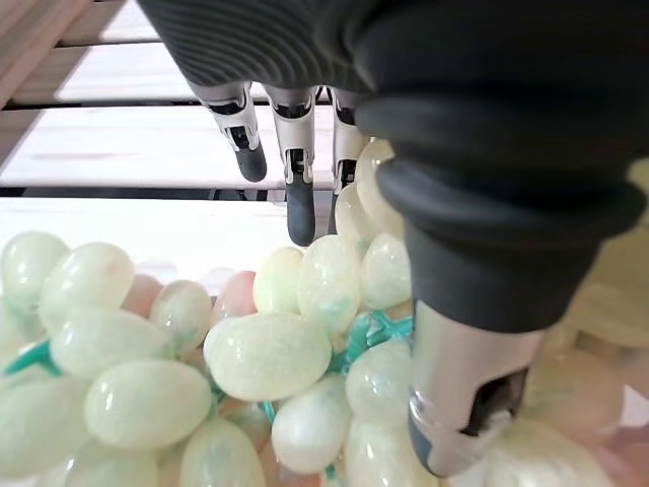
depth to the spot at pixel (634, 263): 82 millimeters
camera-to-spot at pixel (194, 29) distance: 71 millimeters
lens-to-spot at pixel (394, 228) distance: 104 millimeters
